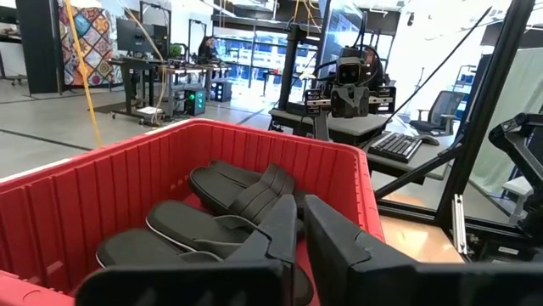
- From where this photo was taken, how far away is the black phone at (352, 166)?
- not in view
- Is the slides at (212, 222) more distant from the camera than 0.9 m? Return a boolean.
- false
